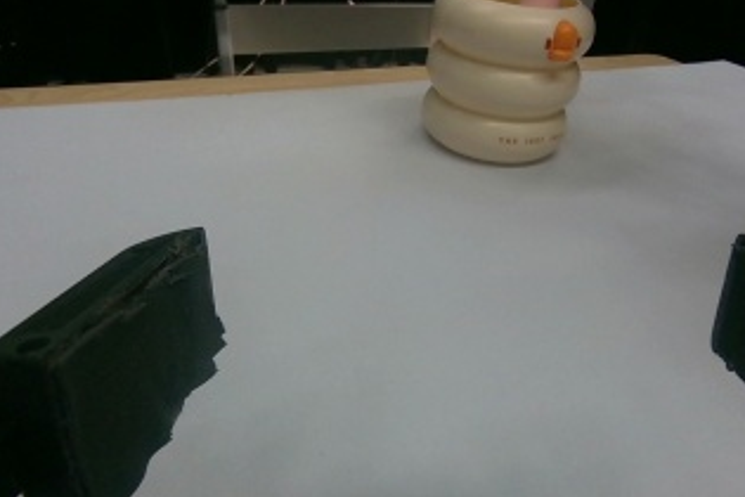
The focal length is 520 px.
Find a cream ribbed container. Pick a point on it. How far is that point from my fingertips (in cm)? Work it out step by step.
Where the fingertips would meet: at (460, 266), depth: about 11.4 cm
Cream ribbed container: at (509, 48), depth: about 29.6 cm
Forward = object depth - fingertip depth = 29.6 - 11.4 = 18.2 cm
Right of the fingertips: about 4.4 cm
Down from the fingertips: about -11.4 cm
Distance = sqrt(forward^2 + right^2 + down^2) = sqrt(18.2^2 + 4.4^2 + (-11.4)^2) = 21.9 cm
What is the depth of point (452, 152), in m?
0.35
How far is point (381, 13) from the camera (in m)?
1.80
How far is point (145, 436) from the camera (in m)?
0.07
